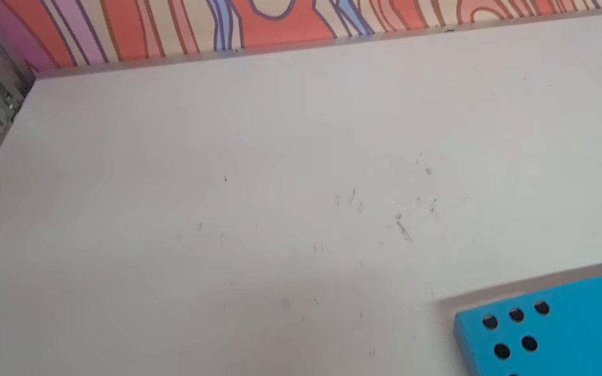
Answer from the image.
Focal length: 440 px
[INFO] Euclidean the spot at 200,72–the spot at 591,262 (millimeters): 353
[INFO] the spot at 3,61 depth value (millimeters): 463
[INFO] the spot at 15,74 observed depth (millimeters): 472
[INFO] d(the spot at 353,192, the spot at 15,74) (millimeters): 363
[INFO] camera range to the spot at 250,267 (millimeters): 287
